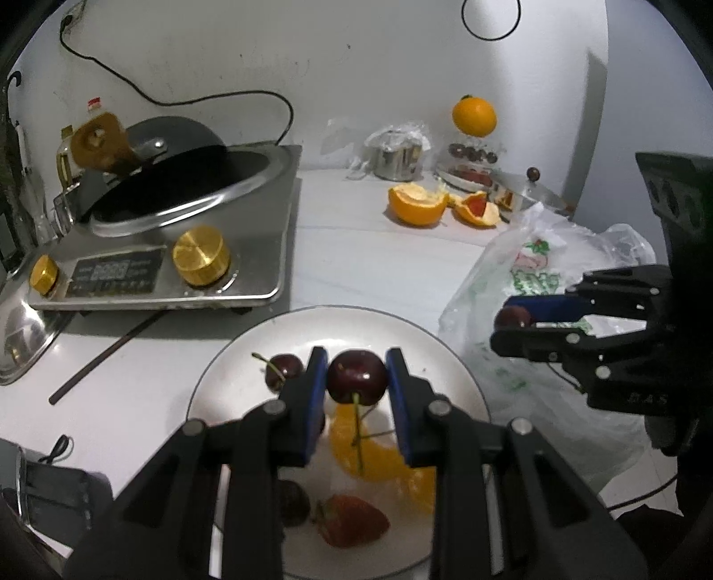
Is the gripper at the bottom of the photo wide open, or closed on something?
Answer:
Closed on a dark cherry
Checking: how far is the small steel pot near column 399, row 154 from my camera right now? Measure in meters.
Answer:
0.495 m.
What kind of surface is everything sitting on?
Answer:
Things are sitting on a white countertop against a pale wall.
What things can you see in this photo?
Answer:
Fruit, a plate, a cooker, pans, a plastic bag and grippers
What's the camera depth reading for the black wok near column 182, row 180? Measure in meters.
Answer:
0.257 m.
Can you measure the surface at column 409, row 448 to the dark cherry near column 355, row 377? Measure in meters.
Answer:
0.043 m.
